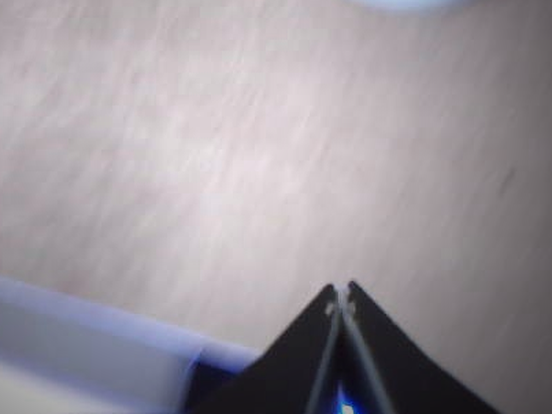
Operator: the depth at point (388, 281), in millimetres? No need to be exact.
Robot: 347
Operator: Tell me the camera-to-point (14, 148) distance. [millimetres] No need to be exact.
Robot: 462
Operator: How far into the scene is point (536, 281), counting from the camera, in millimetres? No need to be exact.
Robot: 316
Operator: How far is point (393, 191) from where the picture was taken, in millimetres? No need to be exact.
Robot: 351
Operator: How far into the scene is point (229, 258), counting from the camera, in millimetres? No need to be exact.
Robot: 387
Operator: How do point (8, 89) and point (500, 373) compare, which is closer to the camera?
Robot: point (500, 373)
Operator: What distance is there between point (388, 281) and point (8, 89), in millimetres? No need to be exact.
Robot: 312
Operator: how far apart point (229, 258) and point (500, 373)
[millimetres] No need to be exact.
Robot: 171
